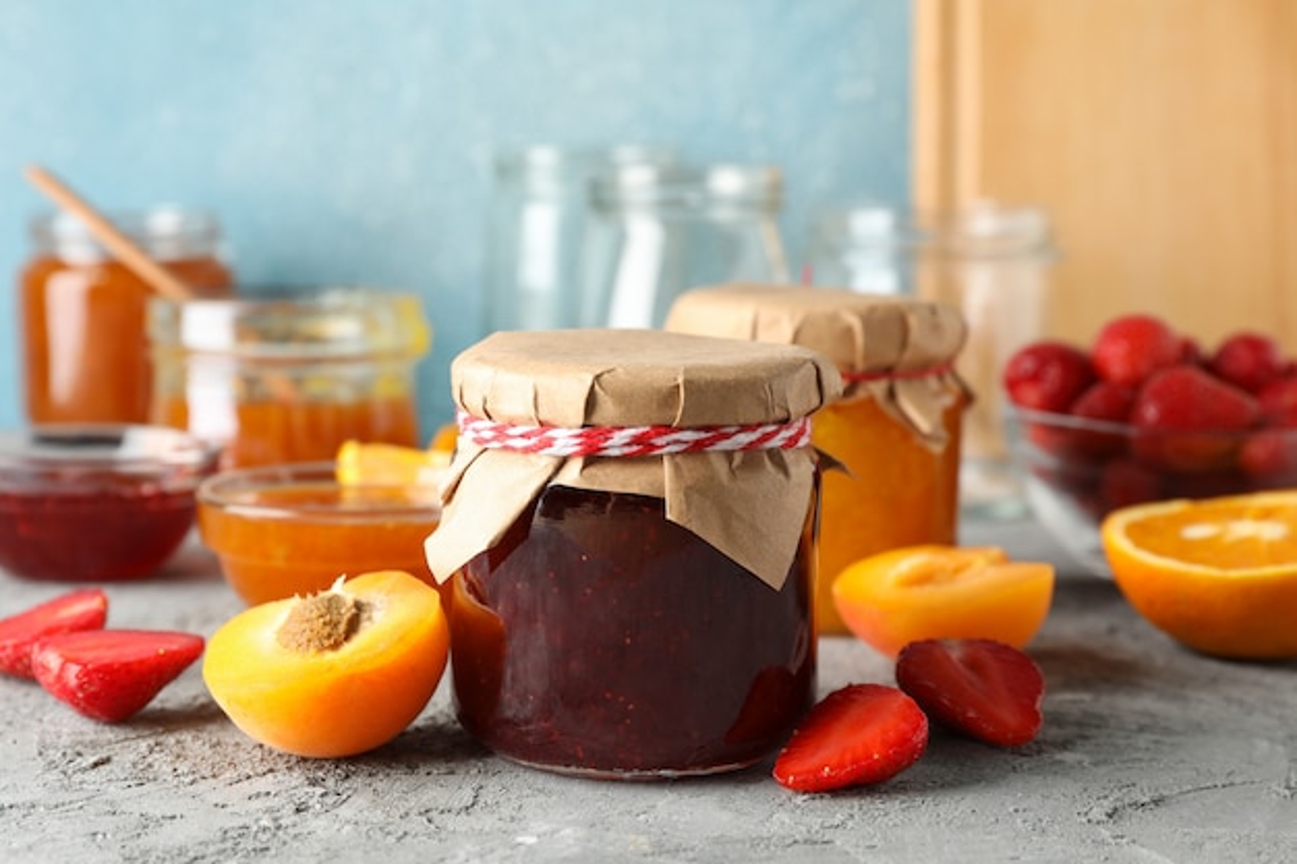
### How far away from the viewer does the red and white twine at column 628, row 438 sit?
22.2in

### does the apricot half at column 332, row 666 sit closer to the lens than the glass bowl at column 311, row 529 does
Yes

### In this image, which is closer: the jar of dark berry jam at column 630, row 550 or the spot at pixel column 935, row 125?
The jar of dark berry jam at column 630, row 550

### In this picture, how far from the camera is the spot at pixel column 193, row 618?
28.6in

### what depth is the spot at pixel column 952, row 597 at
26.0in

